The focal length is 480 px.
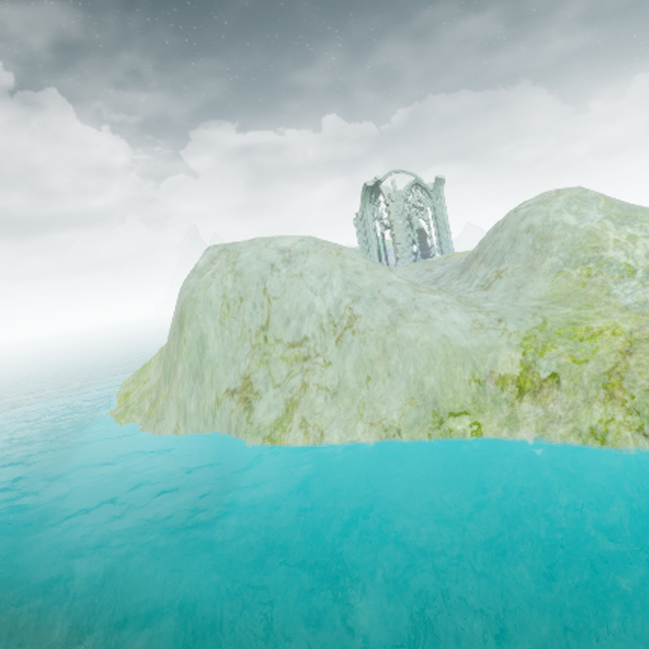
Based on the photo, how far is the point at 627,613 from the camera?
469 inches

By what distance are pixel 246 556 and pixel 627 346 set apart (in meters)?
13.4

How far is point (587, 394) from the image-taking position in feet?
50.6

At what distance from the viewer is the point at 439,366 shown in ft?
59.1

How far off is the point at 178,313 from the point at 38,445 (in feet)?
59.1

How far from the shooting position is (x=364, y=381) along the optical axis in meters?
18.8

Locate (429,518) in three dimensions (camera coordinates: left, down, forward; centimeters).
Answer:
(-287, 549, 1460)

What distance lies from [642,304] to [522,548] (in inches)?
370

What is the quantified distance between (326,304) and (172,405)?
8754mm

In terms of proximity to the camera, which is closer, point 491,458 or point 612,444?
point 612,444

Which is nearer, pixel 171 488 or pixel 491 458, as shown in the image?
pixel 491 458

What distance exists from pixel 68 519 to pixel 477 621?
16.5 metres

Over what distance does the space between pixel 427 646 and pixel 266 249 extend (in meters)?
17.2

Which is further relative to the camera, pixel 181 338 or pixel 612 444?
pixel 181 338

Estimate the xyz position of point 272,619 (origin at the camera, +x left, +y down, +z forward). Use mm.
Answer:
(1521, 8010, 13670)

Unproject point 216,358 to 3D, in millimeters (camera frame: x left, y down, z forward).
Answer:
(5082, 1549, 21990)

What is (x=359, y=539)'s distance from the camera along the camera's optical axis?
1444 centimetres

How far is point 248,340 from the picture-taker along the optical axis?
21.9 metres

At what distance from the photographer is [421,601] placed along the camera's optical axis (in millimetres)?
13108

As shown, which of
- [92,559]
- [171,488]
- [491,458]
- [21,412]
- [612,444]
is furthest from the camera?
[21,412]

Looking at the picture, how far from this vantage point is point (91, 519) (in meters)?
19.7

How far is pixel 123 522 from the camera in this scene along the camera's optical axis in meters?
19.0

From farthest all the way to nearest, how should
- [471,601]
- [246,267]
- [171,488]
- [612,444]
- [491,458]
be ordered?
[246,267] → [171,488] → [491,458] → [612,444] → [471,601]
